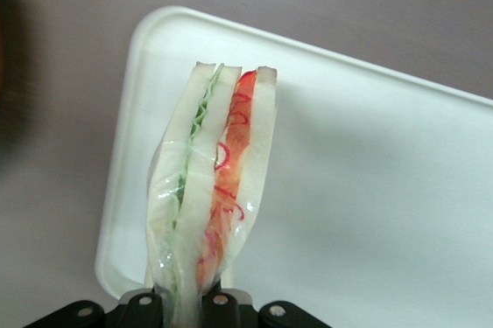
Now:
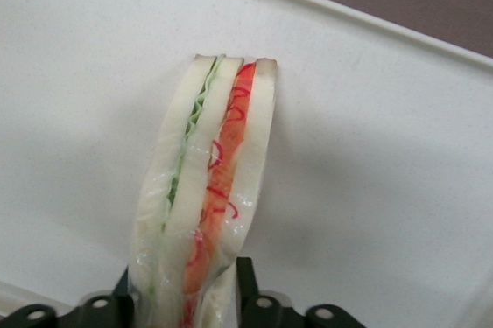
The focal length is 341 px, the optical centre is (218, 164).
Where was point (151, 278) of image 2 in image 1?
moved
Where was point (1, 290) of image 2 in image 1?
hidden
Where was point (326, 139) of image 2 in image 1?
[431, 181]
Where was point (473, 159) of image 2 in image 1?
out of view
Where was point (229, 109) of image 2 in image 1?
moved
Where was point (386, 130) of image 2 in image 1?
[482, 174]
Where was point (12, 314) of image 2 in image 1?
on the gripper
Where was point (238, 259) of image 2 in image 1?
on the gripper
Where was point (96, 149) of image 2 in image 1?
hidden
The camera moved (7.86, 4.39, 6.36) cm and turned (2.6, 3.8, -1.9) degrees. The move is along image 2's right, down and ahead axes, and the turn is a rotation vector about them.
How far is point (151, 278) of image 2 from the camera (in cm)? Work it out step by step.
Match in image 1: it moved, so can't triangulate
Depth by eye ≈ 12.7 cm
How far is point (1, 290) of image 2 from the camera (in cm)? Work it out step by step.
Match in image 1: hidden, so can't triangulate
Depth by eye ≈ 25.6 cm
